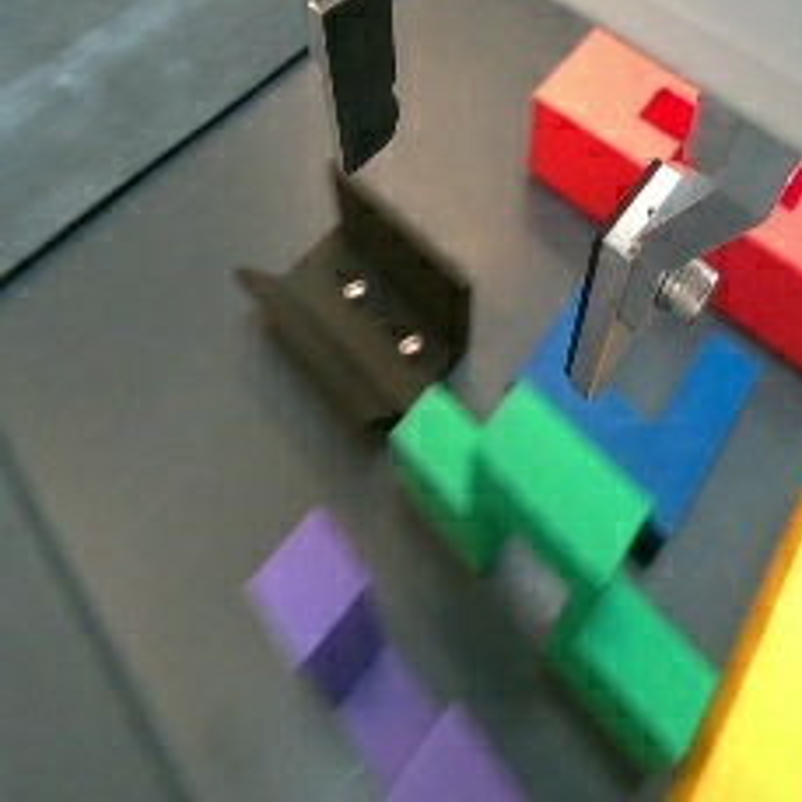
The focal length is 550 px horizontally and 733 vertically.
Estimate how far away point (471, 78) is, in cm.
46.8
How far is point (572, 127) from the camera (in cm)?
36.4
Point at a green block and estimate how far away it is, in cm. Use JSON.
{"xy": [639, 677], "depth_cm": 22.3}
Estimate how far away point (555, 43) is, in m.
0.487
